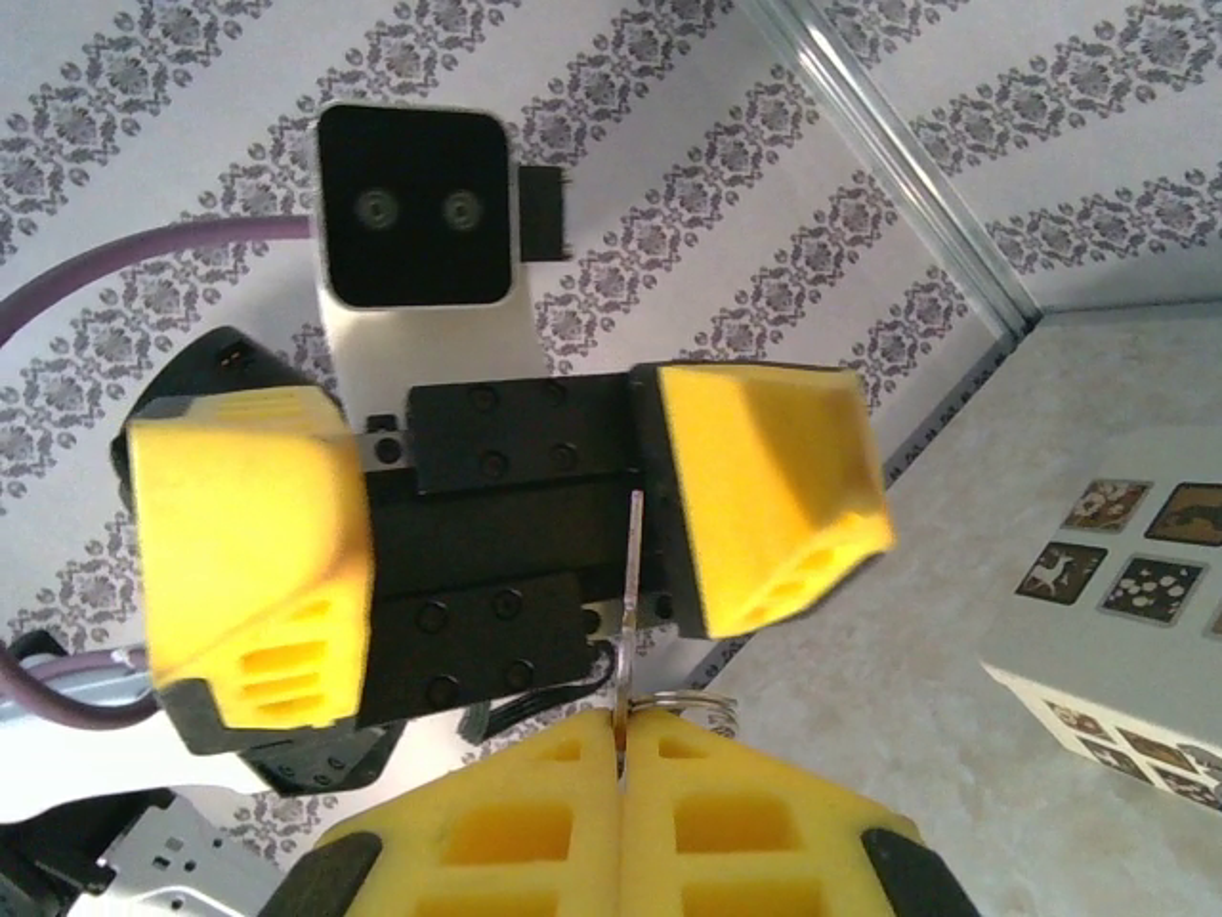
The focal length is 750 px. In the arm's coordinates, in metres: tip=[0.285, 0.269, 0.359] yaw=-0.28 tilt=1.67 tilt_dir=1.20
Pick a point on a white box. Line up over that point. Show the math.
White box: pixel (1104, 640)
Where the gripper would land: (616, 750)
Error right in the picture: about 0.088 m
Error up in the picture: about 0.238 m
Picture right, in the arm's axes = (cos(yaw), sin(yaw)) = (cos(-0.28), sin(-0.28)) = (0.961, -0.276)
Picture up, in the arm's axes = (-sin(yaw), cos(yaw)) = (0.276, 0.961)
Move = error right * picture right + error up * picture up = 0.088 * (0.961, -0.276) + 0.238 * (0.276, 0.961) = (0.150, 0.204) m
Target = tip + move = (0.285, 0.269) + (0.150, 0.204) = (0.435, 0.473) m
Length of the move = sqrt(0.150^2 + 0.204^2) = 0.253 m
Lined up before moving (within 0.02 m)? 0.253 >= 0.02, so no
